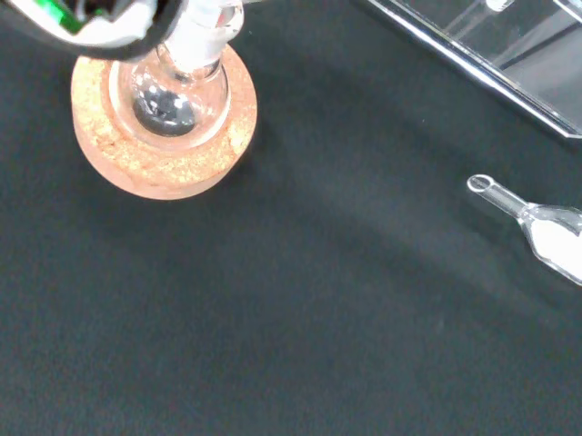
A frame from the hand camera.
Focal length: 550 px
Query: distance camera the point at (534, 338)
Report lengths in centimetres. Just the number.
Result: 32
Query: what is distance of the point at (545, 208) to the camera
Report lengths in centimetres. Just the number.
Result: 32
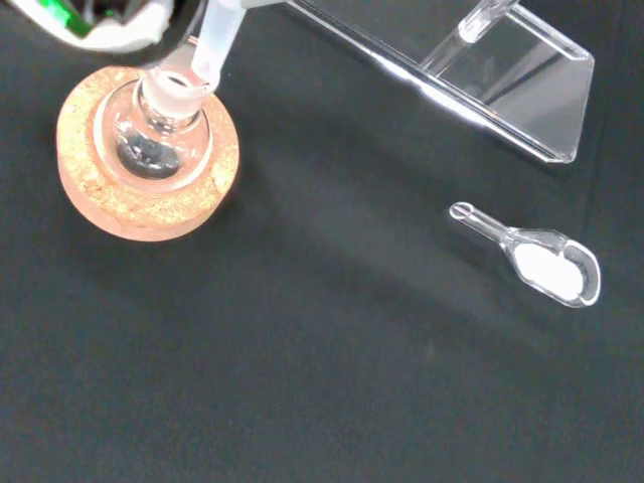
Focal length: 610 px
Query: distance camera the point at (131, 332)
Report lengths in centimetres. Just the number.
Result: 28
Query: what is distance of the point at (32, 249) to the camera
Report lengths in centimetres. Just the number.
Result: 27
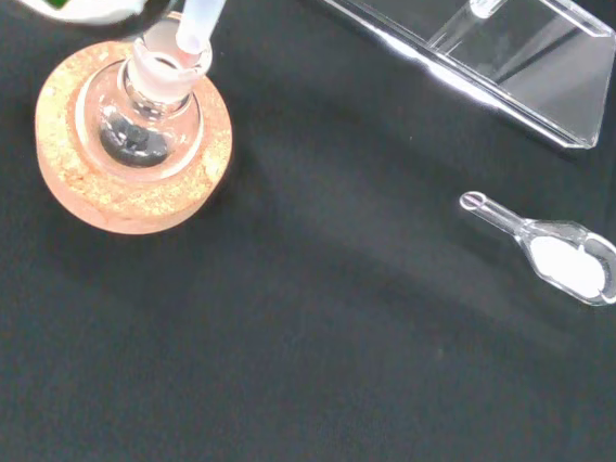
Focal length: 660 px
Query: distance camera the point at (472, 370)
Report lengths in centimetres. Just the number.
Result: 34
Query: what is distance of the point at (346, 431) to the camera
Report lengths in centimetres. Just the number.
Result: 31
